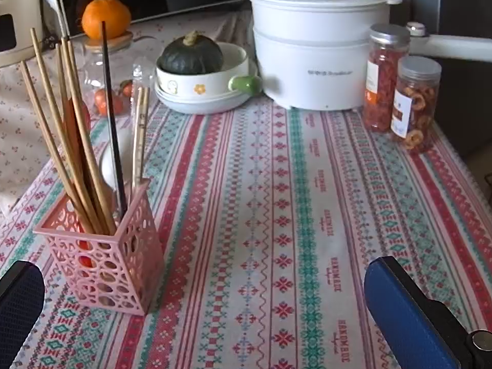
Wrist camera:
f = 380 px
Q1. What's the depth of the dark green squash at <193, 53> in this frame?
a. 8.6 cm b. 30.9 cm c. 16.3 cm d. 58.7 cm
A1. d

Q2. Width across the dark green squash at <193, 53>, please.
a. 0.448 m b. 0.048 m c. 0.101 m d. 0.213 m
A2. c

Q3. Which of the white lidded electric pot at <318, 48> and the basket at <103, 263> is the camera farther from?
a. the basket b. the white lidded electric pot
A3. b

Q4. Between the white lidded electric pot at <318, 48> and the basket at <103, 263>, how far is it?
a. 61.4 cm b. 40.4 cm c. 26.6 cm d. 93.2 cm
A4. b

